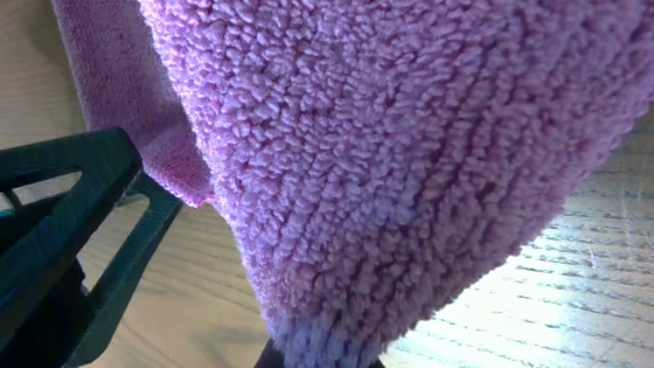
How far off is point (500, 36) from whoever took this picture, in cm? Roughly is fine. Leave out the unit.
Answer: 8
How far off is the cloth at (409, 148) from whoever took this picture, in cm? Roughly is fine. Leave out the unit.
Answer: 8
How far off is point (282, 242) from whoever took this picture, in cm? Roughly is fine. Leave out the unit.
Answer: 8
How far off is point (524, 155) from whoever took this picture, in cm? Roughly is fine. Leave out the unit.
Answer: 8
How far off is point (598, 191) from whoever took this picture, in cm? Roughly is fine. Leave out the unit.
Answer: 9
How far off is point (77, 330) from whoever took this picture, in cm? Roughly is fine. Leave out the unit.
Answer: 13
